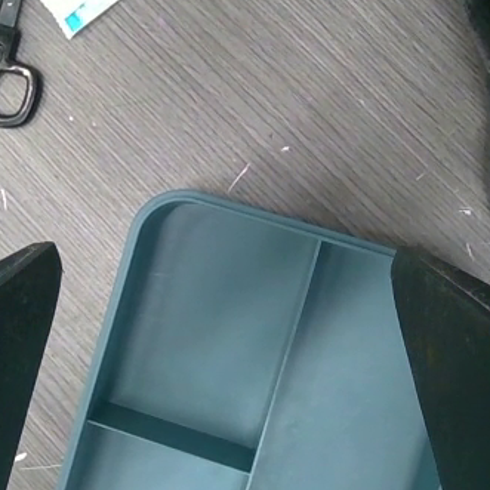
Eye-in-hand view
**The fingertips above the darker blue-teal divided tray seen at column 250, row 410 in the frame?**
Yes.

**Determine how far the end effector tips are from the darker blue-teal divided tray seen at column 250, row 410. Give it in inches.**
5.7 in.

